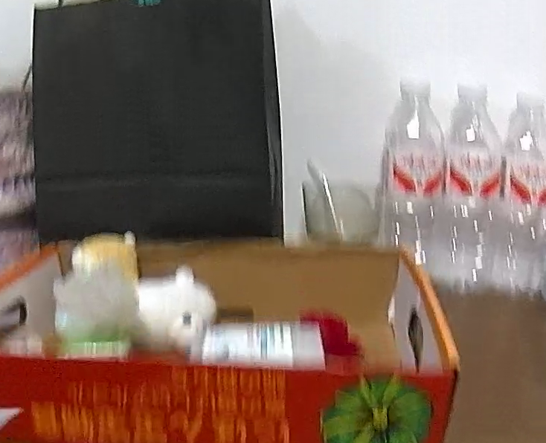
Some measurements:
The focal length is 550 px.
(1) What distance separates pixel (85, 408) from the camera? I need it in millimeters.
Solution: I'd say 288 mm.
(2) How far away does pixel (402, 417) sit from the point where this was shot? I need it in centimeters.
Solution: Depth: 26.9 cm.
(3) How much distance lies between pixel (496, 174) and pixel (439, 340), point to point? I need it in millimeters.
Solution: 313 mm
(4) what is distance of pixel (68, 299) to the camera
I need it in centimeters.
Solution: That's 35.9 cm.
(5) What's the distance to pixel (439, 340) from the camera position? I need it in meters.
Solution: Pixel (439, 340) sits about 0.304 m away.
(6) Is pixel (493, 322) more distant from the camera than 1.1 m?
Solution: No
